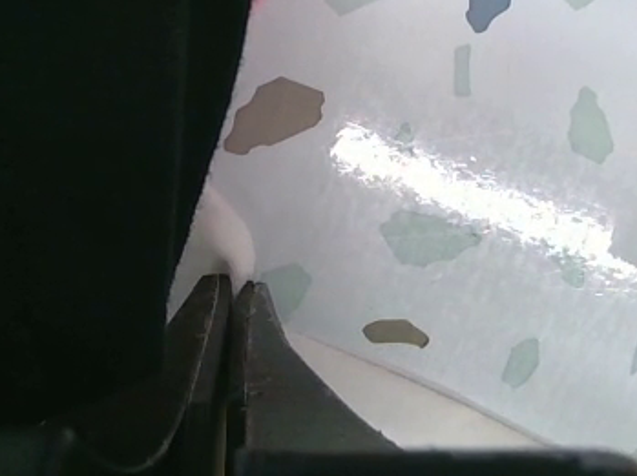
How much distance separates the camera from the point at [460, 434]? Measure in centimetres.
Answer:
16
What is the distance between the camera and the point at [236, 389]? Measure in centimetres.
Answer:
9
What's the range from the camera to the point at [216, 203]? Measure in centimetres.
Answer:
15
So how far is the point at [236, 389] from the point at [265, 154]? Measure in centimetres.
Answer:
7
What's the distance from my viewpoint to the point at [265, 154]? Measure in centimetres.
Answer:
15
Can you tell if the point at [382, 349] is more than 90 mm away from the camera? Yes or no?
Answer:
yes
